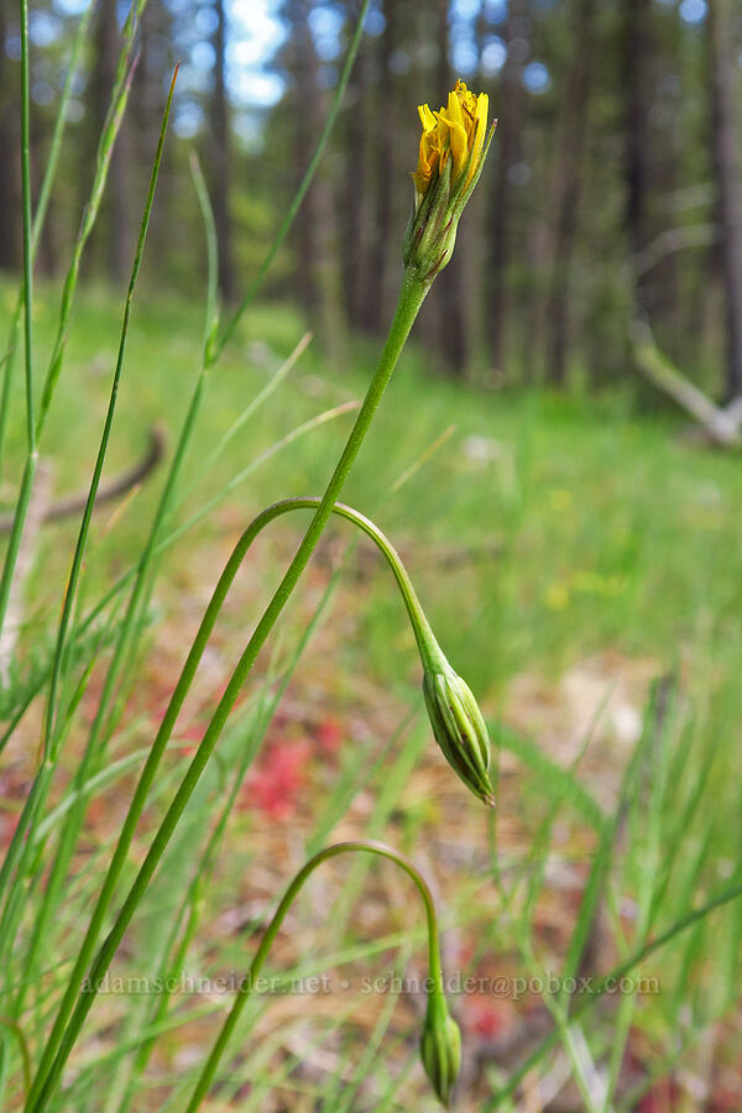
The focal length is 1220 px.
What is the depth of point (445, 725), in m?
0.134
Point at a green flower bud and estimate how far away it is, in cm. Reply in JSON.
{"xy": [459, 729], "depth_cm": 13.5}
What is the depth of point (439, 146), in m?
0.117
